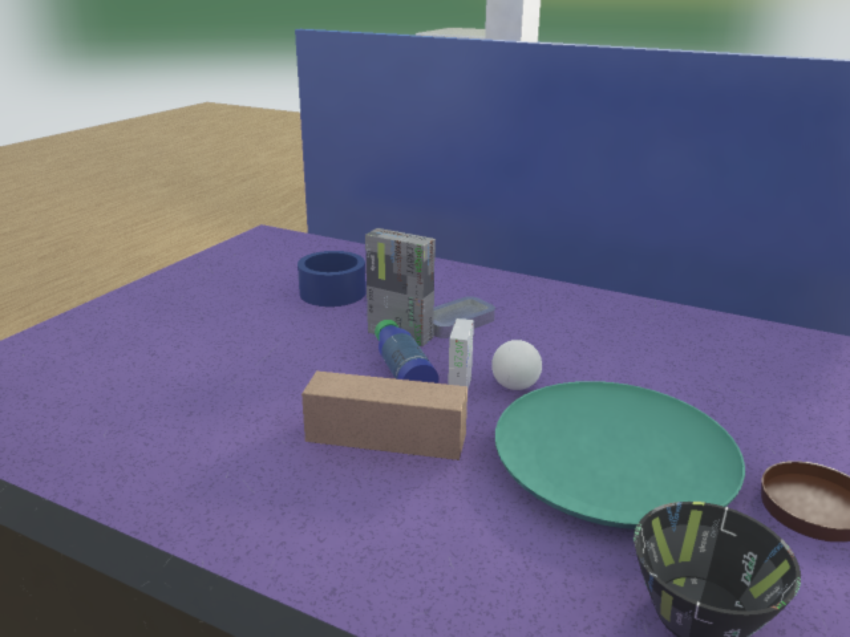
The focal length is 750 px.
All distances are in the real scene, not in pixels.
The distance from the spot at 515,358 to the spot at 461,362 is 2.4 inches.
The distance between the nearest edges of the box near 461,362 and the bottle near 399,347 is 0.4 inches.
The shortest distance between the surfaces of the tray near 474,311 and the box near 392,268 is 0.2 inches.
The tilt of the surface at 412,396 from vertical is 90°.
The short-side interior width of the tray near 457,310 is 1.5 inches.
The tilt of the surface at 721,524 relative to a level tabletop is 71°.
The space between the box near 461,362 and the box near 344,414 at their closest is 2.6 inches.
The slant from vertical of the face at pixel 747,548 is 21°.
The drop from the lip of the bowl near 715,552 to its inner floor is 2.2 inches.
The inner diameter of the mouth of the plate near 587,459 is 8.9 inches.
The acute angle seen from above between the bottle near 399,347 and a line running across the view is 71°.
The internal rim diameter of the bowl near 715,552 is 4.2 inches.
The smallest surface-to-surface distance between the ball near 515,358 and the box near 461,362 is 0.9 inches.
